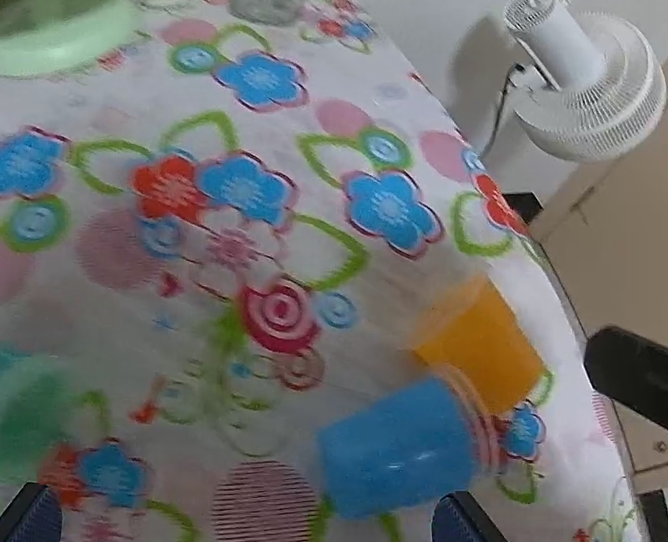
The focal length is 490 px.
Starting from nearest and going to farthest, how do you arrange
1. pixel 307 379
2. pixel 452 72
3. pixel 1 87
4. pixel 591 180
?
pixel 307 379, pixel 1 87, pixel 452 72, pixel 591 180

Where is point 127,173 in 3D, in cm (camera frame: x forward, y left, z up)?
(33.4, 15.0, 7.7)

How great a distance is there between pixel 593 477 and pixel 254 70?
0.454 metres

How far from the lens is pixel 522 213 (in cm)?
151.6

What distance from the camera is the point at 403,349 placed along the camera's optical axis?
0.319 m

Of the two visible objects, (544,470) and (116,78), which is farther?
(116,78)

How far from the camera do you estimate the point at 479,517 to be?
0.318 feet

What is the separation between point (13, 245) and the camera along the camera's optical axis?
0.282 m

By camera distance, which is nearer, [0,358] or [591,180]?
[0,358]

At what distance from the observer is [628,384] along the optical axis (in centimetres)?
11.0

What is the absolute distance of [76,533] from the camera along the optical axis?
0.206 meters

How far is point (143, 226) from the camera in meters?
0.314

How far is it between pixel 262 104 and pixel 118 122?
0.124m

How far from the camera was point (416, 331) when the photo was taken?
31.9 cm

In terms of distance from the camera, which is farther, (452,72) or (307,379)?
(452,72)

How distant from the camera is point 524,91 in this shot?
71.1 cm

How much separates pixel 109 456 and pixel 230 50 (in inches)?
15.24

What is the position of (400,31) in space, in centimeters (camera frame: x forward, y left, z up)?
(73.5, -12.4, 40.0)

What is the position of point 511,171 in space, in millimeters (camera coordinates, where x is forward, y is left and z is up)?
(1284, -501, 288)

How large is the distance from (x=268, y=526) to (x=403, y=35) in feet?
2.480

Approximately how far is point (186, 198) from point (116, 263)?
72 millimetres

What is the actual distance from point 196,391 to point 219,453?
3.9 centimetres

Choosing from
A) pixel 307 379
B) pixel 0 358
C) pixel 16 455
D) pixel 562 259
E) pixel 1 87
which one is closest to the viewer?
pixel 0 358
